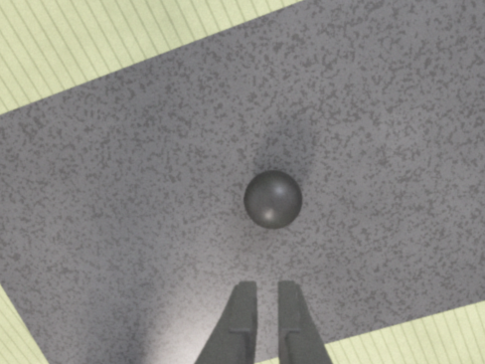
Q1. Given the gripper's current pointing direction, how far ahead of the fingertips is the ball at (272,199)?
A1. 9.1 cm along the approach axis.

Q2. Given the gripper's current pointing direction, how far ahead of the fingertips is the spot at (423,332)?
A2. 12.7 cm along the approach axis.

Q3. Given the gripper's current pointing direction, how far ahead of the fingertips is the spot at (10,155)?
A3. 12.8 cm along the approach axis.

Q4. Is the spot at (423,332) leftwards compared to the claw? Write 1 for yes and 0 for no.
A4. 0

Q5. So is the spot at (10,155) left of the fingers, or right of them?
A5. Left.

